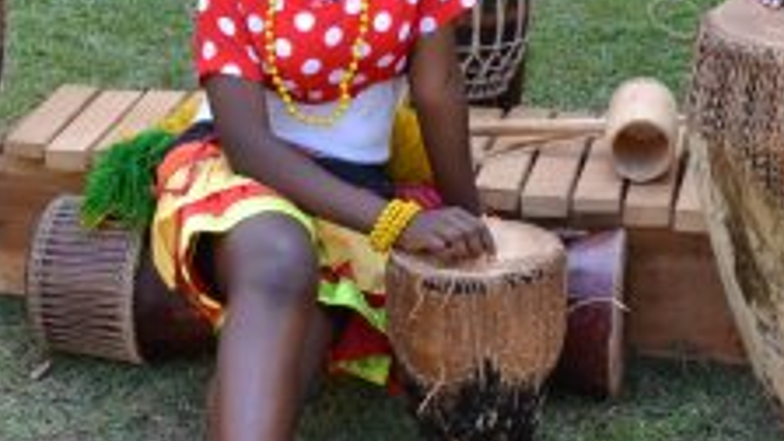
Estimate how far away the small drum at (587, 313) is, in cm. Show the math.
Opposite edges: (594, 230), (589, 396)
True span ≈ 29.0 cm
Span in pixels = √((594 - 589)² + (396 - 230)²) = 166 px
Focal length ≈ 2420 px
Distance = focal length · true span / span in pixels = 2420 · 29.0 / 166 = 422.8 cm
